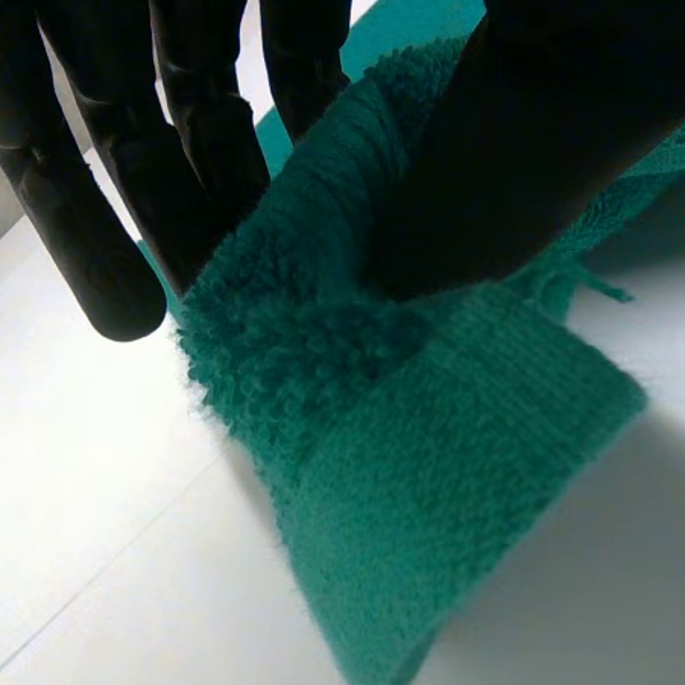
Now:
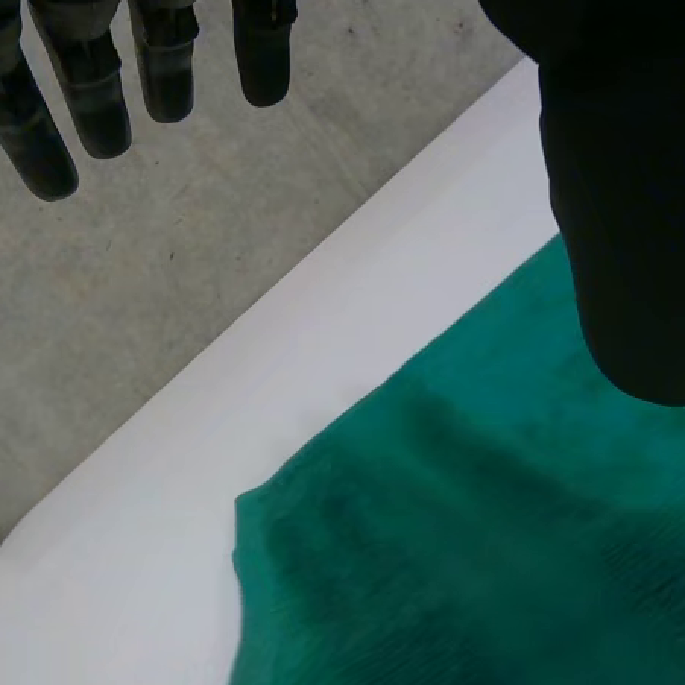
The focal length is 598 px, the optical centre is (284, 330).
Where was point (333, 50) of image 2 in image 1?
out of view
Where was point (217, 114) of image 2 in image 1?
out of view
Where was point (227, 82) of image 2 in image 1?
out of view
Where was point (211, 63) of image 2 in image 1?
out of view
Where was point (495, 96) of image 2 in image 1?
out of view
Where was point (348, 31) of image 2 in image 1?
out of view
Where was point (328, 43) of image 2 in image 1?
out of view
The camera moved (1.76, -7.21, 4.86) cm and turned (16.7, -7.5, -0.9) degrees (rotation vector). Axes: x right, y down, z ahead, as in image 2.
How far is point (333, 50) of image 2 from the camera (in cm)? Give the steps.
In image 1: out of view, so can't triangulate
Depth ≈ 64.5 cm
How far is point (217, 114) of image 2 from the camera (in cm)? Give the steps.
In image 1: out of view, so can't triangulate
Depth ≈ 62.6 cm
